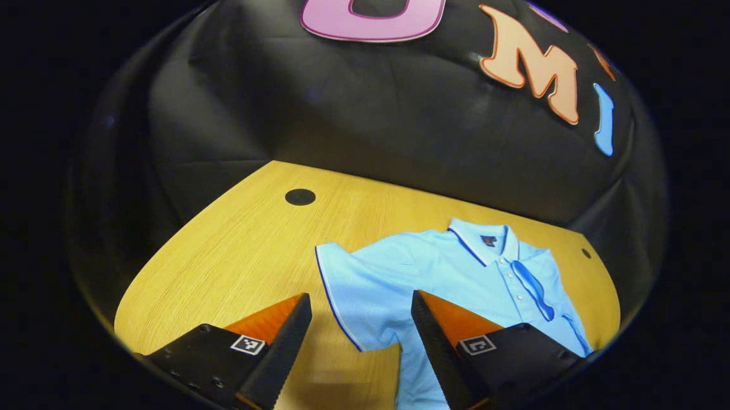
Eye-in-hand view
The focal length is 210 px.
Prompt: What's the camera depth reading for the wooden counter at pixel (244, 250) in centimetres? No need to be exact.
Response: About 21 cm.

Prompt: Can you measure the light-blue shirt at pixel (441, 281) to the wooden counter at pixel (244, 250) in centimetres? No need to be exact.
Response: About 25 cm.

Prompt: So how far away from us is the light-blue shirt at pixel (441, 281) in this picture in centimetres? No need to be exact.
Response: About 23 cm.

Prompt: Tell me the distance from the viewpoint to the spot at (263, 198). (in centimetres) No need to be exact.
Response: About 31 cm.

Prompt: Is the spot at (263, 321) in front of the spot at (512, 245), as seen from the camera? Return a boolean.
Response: True

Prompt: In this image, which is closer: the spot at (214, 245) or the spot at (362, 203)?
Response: The spot at (214, 245).

